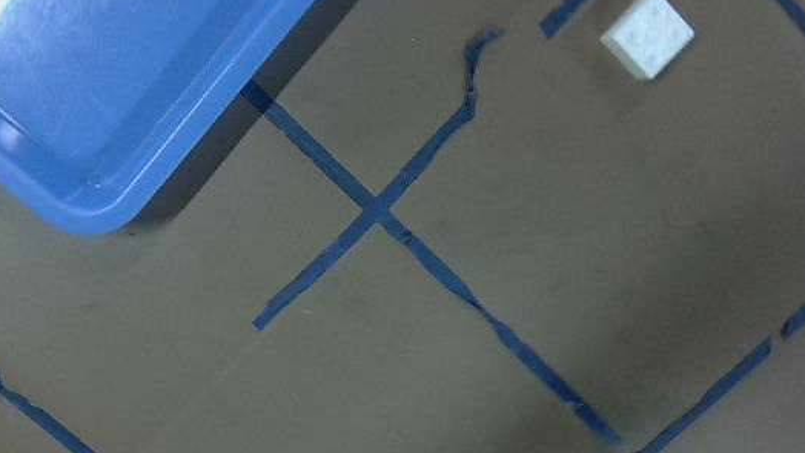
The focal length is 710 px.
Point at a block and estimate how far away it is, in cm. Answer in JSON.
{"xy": [650, 33], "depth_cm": 37.6}
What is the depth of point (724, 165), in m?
0.414
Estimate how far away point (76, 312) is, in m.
0.428
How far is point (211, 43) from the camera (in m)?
0.392
